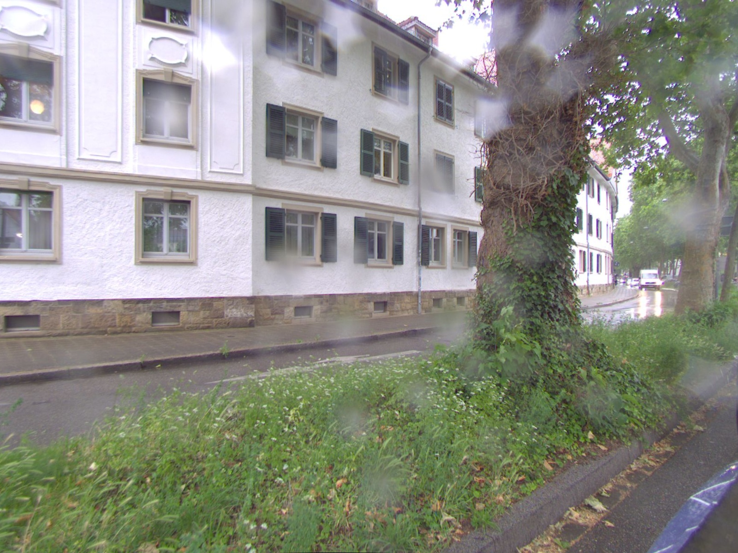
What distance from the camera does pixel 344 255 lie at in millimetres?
15100

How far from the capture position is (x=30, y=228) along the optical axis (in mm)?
10605

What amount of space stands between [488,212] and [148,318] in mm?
9410

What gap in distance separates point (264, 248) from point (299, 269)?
1317 mm

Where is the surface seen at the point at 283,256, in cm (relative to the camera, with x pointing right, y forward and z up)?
(-254, 1348, 57)

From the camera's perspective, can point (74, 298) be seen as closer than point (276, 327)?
Yes

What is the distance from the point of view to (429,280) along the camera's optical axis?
18418 millimetres

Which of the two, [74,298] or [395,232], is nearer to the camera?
[74,298]

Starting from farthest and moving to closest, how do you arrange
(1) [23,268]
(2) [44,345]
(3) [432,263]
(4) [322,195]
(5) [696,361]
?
(3) [432,263], (4) [322,195], (1) [23,268], (2) [44,345], (5) [696,361]

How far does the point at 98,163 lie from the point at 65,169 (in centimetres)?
74

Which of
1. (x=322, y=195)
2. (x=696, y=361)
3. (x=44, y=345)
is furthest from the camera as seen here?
(x=322, y=195)

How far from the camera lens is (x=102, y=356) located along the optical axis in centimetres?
814

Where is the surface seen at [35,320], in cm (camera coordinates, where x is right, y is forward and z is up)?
(-785, 1027, -99)

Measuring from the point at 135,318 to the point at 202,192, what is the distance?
11.7 ft

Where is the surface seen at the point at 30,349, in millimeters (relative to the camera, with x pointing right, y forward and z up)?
(-6691, 8627, -1396)

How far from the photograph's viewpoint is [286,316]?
44.4 feet

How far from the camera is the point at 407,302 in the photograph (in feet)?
57.0

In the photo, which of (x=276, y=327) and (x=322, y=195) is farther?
(x=322, y=195)

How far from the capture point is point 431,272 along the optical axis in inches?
732

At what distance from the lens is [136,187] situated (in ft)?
36.7

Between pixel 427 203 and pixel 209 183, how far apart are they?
360 inches

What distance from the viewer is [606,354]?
694cm

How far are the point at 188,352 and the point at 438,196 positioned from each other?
501 inches
